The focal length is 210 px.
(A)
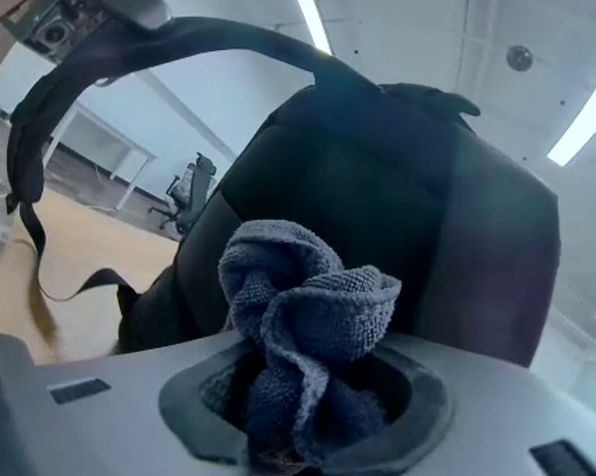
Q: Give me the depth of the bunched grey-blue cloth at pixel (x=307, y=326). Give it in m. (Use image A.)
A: 0.08 m.
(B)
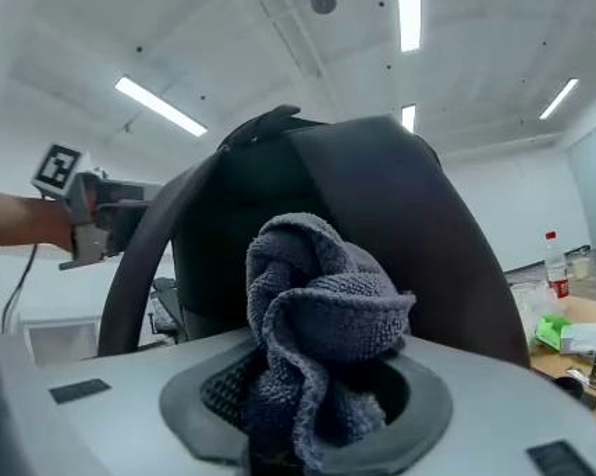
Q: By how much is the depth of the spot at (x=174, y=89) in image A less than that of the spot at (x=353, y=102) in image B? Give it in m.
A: 0.86 m.
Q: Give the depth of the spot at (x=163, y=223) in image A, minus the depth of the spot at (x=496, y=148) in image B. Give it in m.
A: -0.45 m.
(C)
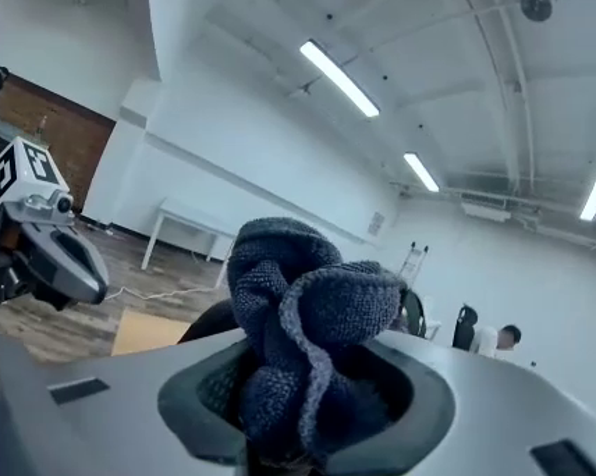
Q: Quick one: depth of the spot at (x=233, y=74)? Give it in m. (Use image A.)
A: 2.65 m.
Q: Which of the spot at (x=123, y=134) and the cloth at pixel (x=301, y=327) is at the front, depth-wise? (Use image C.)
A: The cloth at pixel (x=301, y=327).
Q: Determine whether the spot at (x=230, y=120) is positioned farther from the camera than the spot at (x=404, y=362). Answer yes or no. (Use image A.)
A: Yes.
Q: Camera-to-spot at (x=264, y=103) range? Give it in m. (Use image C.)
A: 2.97 m.
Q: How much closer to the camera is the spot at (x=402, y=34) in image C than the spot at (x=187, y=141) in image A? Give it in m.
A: 1.40 m.
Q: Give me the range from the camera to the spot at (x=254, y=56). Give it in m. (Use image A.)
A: 2.63 m.
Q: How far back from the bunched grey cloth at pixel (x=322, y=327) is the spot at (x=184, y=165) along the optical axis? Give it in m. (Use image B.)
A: 3.68 m.
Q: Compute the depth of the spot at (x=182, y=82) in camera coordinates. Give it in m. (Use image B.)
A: 2.14 m.
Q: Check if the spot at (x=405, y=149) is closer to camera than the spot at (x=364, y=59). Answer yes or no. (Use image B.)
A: Yes.
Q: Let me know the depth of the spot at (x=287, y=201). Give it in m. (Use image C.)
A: 3.74 m.
